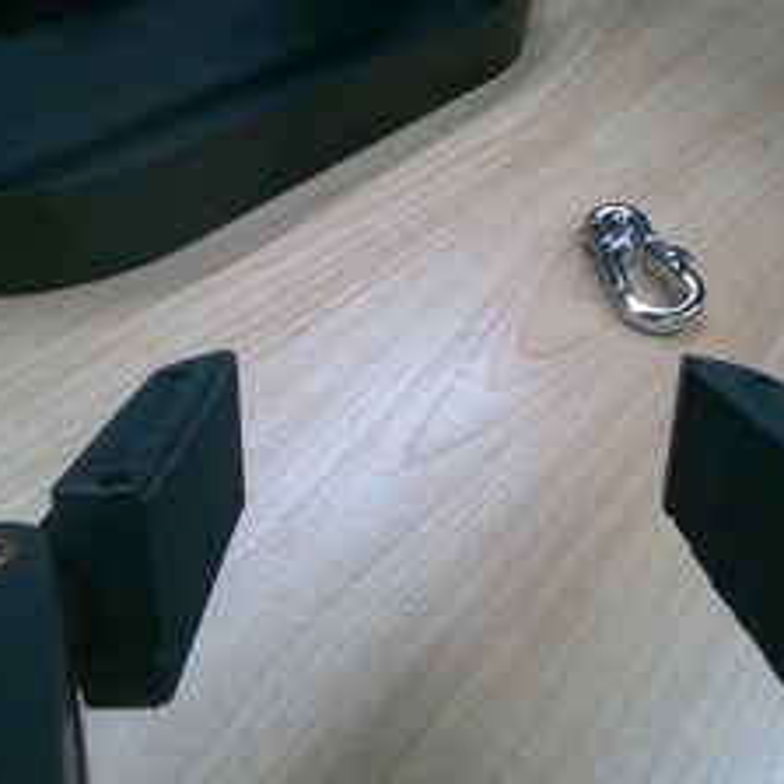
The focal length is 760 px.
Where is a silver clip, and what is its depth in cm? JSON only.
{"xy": [617, 232], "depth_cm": 21.8}
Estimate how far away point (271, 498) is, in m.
0.160
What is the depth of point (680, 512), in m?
0.097
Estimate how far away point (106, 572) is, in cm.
6.9
